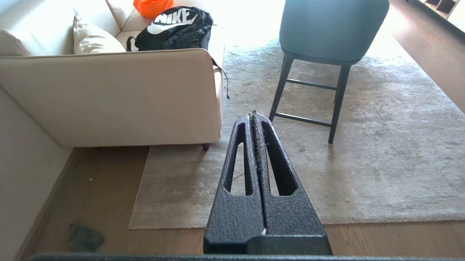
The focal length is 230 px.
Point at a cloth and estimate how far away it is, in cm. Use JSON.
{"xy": [85, 237], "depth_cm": 107.3}
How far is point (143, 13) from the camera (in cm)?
152.0
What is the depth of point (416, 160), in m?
1.271
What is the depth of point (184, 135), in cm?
116.2
